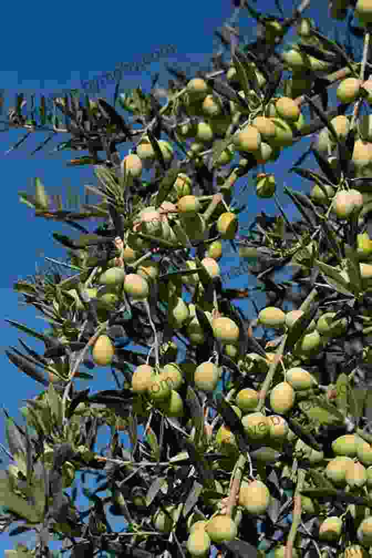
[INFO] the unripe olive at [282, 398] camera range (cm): 84
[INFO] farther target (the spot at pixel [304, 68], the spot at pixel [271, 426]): spot at pixel [304, 68]
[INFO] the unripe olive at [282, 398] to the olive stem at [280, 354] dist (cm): 4
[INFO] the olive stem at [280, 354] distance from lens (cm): 86
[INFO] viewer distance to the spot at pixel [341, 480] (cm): 84
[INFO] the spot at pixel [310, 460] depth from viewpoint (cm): 89
